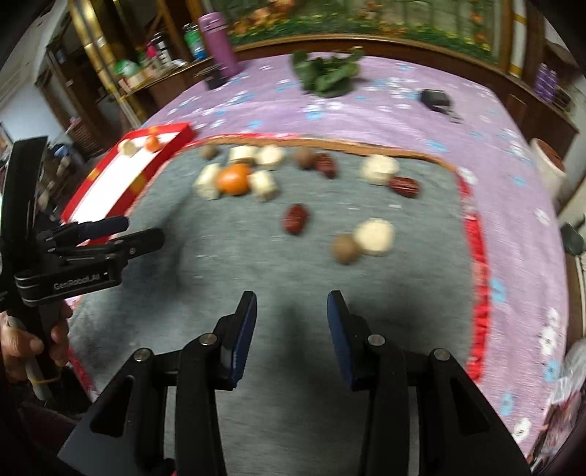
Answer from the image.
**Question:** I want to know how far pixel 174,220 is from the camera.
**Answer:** 0.223 m

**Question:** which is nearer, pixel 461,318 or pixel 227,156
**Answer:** pixel 461,318

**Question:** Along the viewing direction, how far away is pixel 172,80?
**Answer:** 1.118 m

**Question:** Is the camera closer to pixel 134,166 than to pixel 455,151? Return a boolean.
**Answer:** false

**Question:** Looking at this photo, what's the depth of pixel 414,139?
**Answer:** 0.229 m

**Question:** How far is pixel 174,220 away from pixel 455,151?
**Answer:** 0.347 m

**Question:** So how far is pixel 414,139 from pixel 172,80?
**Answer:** 1.664 m

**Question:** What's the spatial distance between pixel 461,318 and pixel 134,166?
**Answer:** 0.503 m

